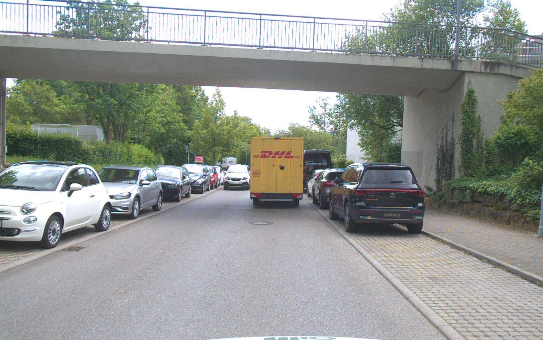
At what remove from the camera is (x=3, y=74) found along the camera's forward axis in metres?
18.8

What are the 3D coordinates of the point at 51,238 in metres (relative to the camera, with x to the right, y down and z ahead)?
(-4.03, 1.23, 8.21)

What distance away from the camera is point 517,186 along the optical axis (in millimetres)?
12689

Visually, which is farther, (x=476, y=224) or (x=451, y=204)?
(x=451, y=204)

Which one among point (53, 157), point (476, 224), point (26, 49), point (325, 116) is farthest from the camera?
point (325, 116)

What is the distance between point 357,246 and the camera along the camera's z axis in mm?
9142

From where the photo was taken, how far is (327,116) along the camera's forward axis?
77.0 meters

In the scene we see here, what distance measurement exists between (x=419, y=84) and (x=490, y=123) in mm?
3035

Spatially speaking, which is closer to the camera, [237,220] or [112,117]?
[237,220]

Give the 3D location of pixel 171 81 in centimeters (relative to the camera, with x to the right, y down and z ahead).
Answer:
(-450, -354, 1975)

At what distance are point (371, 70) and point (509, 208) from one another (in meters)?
7.03

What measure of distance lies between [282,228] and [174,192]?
29.4 ft

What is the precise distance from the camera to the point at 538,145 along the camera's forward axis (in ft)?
51.4

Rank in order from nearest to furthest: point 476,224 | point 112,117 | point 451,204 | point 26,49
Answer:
1. point 476,224
2. point 26,49
3. point 451,204
4. point 112,117

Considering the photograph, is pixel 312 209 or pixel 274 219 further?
pixel 312 209

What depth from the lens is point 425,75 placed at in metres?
17.7

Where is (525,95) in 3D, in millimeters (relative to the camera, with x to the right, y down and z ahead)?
(7370, -2026, 13474)

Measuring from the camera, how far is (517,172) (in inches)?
493

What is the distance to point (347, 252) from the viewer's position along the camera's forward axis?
28.1 feet

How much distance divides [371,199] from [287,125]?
43595 millimetres

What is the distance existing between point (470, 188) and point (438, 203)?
7.67ft

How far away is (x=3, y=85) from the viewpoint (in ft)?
62.2

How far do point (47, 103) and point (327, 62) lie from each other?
159 feet
